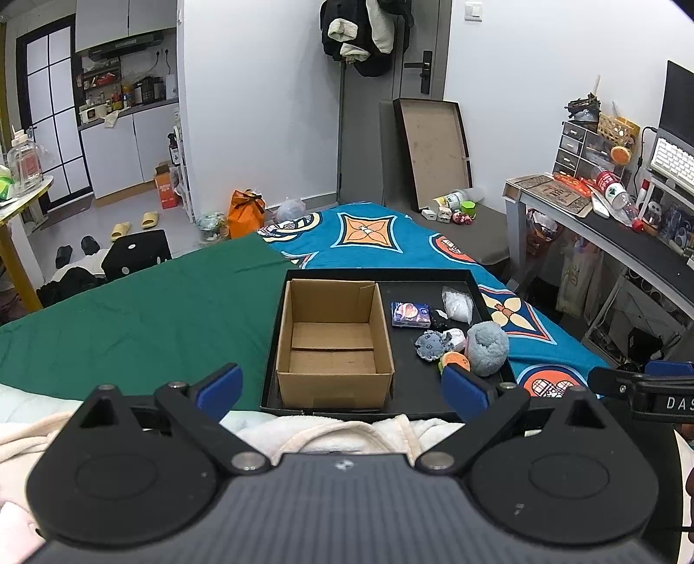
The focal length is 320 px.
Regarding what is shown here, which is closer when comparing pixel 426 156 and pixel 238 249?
pixel 238 249

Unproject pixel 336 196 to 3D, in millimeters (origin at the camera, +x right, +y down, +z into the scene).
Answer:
(-35, -567, 1921)

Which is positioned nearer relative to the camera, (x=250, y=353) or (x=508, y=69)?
(x=250, y=353)

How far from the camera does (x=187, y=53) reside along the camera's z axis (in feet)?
3.297

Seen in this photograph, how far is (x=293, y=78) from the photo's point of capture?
1.353m

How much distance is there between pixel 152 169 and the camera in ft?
6.770

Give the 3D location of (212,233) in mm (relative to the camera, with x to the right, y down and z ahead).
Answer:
(-621, -268, 1443)

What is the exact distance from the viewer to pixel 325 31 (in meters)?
1.080

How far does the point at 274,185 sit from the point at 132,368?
4.515 feet

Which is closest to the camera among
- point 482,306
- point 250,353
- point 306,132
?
point 250,353

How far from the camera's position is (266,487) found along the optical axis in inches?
1.99

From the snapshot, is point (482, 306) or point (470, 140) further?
point (470, 140)

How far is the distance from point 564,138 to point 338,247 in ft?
2.229

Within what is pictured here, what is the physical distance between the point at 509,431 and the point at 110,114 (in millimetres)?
2698

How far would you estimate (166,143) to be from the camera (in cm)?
201.3

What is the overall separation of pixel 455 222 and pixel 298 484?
0.989 metres

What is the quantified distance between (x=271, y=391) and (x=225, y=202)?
137.0 centimetres

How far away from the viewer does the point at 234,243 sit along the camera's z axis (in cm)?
76.7

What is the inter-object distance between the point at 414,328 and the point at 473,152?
0.853m

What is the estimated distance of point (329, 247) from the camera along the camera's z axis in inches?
29.62

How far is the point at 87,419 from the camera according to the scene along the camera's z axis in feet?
0.211

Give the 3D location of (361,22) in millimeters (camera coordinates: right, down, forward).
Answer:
(76, -1070, 967)

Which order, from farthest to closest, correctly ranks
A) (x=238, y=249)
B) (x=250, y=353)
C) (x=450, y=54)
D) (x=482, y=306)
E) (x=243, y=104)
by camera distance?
(x=243, y=104)
(x=450, y=54)
(x=238, y=249)
(x=482, y=306)
(x=250, y=353)
